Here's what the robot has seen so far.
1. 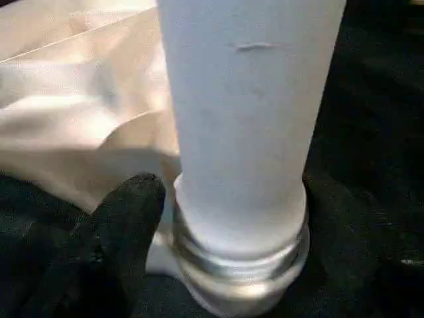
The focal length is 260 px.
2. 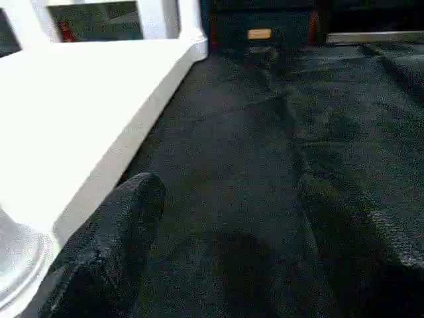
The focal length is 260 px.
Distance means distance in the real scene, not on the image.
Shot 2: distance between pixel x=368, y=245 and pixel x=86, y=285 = 2.7in
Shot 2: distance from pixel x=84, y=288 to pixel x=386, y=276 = 2.7in
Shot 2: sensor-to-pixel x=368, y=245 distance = 2.7in
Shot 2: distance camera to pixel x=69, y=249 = 2.4in
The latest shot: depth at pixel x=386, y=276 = 2.4in
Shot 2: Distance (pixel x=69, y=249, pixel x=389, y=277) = 3.0in
